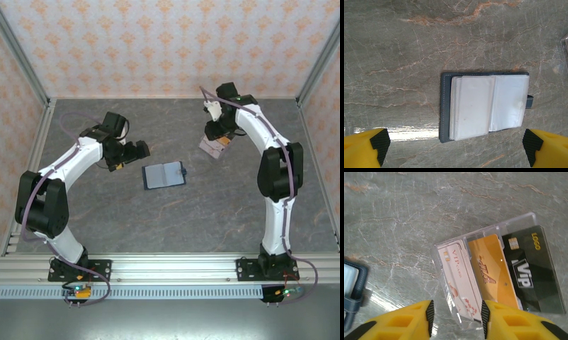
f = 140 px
Are my fingertips within 29 mm of the orange card seen at [492, 270]?
No
Robot self-check: advance 24 mm in gripper direction; still short of the black card seen at [529, 270]?
Yes
Give me the in-plane correction for aiming the gripper at the black card seen at [529, 270].
70 mm right, 1 mm up
